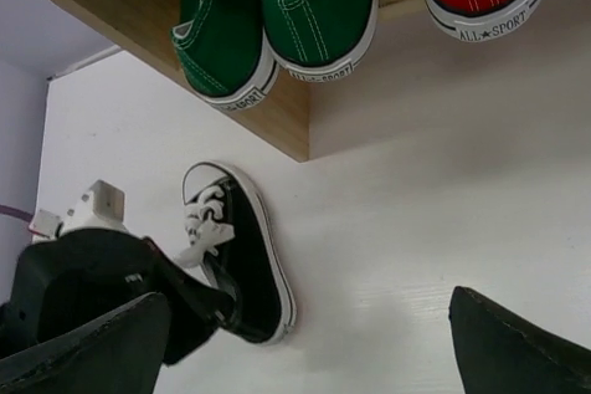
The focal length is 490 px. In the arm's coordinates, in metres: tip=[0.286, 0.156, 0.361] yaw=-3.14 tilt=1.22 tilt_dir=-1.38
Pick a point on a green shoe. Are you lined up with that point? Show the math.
Green shoe: pixel (318, 4)
Going straight down, the gripper lands at: (498, 358)
Offset right in the picture ≈ -0.021 m
Offset up in the picture ≈ 0.160 m
Picture right, in the arm's axes = (cos(yaw), sin(yaw)) = (cos(-3.14), sin(-3.14)) = (-1.000, -0.002)
Picture up, in the arm's axes = (-sin(yaw), cos(yaw)) = (0.002, -1.000)
Move = offset right · picture right + offset up · picture up = -0.021 · (-1.000, -0.002) + 0.160 · (0.002, -1.000) = (0.021, -0.160) m
Target = tip + move = (0.286, 0.156) + (0.021, -0.160) = (0.307, -0.004) m
Length of the move = √(0.021² + (-0.160)²) = 0.161 m
Lined up (within 0.02 m)? 0.161 ≥ 0.02, so no
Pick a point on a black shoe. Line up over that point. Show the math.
Black shoe: pixel (227, 225)
Going straight down, the gripper lands at: (498, 358)
Offset right in the picture ≈ -0.263 m
Offset up in the picture ≈ 0.151 m
Picture right, in the arm's axes = (cos(yaw), sin(yaw)) = (cos(-3.14), sin(-3.14)) = (-1.000, -0.002)
Picture up, in the arm's axes = (-sin(yaw), cos(yaw)) = (0.002, -1.000)
Move = offset right · picture right + offset up · picture up = -0.263 · (-1.000, -0.002) + 0.151 · (0.002, -1.000) = (0.263, -0.150) m
Target = tip + move = (0.286, 0.156) + (0.263, -0.150) = (0.549, 0.006) m
Length of the move = √(0.263² + (-0.150)²) = 0.303 m
Already lined up (within 0.02 m)? 0.303 ≥ 0.02, so no
